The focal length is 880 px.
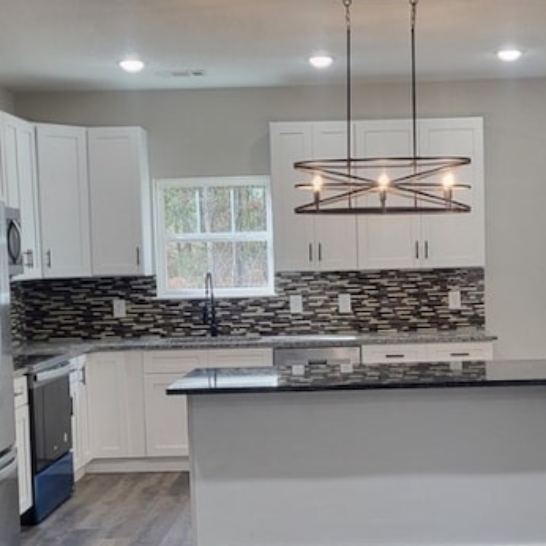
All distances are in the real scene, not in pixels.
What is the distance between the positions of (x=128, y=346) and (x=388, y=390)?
8.28ft

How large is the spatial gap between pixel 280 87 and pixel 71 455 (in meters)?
2.94

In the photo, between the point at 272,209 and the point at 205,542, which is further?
the point at 272,209

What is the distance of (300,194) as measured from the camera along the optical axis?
611 centimetres

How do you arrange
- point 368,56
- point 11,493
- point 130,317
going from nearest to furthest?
point 11,493 < point 368,56 < point 130,317

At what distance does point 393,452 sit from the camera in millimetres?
3920

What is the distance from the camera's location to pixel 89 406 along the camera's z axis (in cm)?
589

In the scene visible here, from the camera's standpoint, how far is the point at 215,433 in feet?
13.0

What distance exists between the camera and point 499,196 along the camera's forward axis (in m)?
6.34

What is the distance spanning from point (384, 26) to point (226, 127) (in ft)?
6.60

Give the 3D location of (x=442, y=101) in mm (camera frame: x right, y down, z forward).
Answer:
(1221, -1226, 6374)

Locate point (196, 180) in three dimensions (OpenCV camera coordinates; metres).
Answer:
(-0.55, -0.66, 6.54)

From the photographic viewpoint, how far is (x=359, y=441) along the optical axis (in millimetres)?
3930

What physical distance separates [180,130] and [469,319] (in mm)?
2502

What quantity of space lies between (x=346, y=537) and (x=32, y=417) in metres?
1.93

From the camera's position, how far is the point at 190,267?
21.7 feet

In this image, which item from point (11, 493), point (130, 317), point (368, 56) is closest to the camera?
point (11, 493)

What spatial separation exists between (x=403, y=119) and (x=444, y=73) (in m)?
0.42

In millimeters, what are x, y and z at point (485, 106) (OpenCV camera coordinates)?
(1524, -1192, 6339)

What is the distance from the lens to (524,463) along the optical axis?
3858 millimetres

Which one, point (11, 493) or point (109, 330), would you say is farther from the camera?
point (109, 330)

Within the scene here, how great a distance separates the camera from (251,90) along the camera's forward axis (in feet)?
21.4
